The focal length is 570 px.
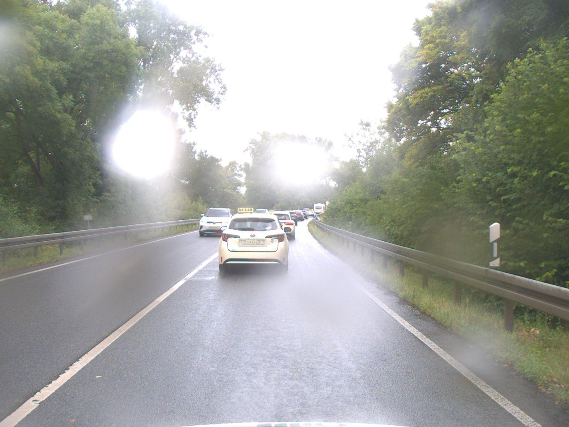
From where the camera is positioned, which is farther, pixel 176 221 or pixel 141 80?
pixel 176 221

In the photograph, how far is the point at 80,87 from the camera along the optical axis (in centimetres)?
2514

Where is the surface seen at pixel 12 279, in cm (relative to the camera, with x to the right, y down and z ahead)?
(-574, 133, 1202)

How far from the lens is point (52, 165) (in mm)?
26775

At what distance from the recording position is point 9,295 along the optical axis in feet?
33.1

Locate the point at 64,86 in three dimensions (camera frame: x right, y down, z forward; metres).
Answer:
(-8.95, -4.91, 23.15)

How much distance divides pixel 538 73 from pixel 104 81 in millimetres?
23046

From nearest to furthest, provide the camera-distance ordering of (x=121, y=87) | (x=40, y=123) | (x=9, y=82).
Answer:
(x=9, y=82), (x=40, y=123), (x=121, y=87)

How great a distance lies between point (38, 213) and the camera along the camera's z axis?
79.4ft

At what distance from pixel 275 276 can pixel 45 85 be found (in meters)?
13.6

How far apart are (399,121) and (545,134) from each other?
39.8ft

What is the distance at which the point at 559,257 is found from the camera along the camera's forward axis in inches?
375

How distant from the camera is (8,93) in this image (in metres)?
22.3

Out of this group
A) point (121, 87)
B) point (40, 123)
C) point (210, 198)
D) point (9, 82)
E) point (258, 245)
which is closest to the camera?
point (258, 245)

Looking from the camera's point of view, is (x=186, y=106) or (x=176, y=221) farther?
(x=186, y=106)

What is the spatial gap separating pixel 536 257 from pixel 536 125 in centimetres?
210

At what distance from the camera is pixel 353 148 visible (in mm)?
57843

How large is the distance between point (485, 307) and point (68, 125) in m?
17.7

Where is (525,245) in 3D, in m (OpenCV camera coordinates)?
(3.83, 0.48, 9.22)

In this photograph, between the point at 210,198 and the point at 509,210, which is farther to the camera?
the point at 210,198

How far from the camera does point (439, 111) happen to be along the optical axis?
21754 millimetres

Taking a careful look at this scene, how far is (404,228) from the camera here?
1867 centimetres

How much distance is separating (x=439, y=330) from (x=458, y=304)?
1.75 m
